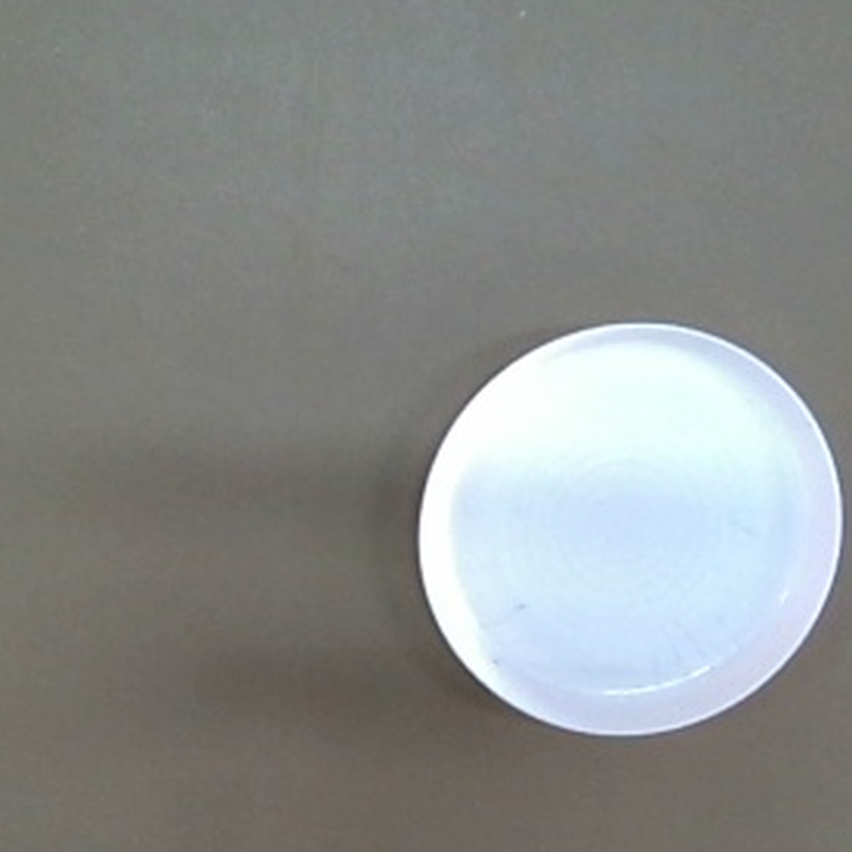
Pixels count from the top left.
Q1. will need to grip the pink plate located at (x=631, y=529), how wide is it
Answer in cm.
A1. 18.5 centimetres

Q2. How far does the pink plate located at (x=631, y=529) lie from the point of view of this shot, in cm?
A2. 53.5 centimetres

